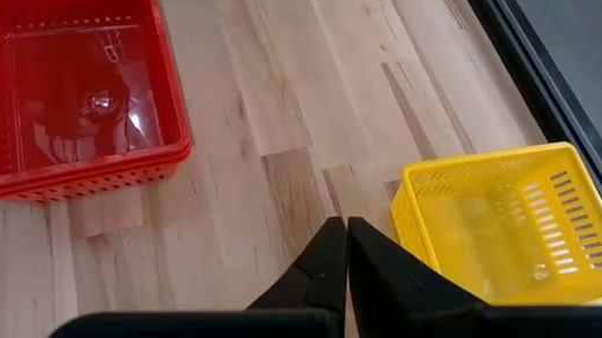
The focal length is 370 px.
**Question:** is there a red basket here
**Answer:** Yes.

